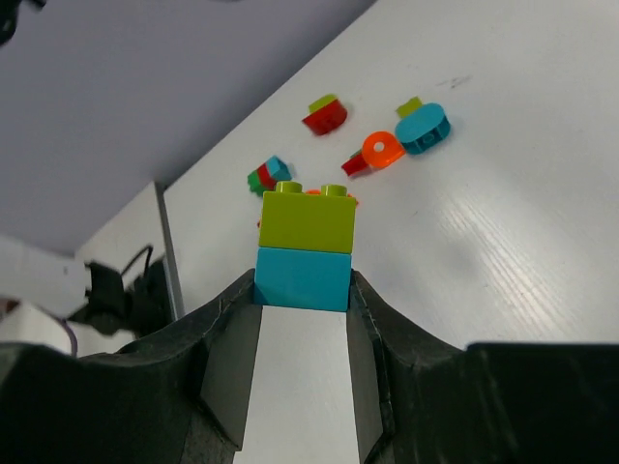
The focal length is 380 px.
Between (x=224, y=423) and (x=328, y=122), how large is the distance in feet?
1.683

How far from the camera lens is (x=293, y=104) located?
2.107 ft

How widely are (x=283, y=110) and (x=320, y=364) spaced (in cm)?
42.0

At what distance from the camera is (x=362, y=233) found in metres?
0.482

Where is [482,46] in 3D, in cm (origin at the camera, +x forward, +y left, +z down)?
(48.2, -21.2, -23.5)

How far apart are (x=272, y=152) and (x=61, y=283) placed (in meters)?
0.353

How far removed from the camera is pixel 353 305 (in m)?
0.111

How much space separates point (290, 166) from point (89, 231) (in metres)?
0.526

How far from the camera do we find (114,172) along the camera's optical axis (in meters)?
0.740

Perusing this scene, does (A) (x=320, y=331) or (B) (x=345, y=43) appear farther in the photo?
(B) (x=345, y=43)

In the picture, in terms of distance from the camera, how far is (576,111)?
39.3 centimetres

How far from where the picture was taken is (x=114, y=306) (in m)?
0.534

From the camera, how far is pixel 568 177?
37.6cm

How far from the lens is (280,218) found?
0.126 m

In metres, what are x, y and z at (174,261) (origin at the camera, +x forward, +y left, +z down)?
(0.668, 0.251, 0.055)

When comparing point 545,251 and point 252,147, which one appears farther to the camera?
point 252,147

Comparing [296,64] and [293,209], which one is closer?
[293,209]

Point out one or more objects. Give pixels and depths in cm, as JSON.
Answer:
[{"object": "lime brick", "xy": [308, 220], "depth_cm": 12.5}, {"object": "teal brick", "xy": [303, 278], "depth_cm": 12.3}]
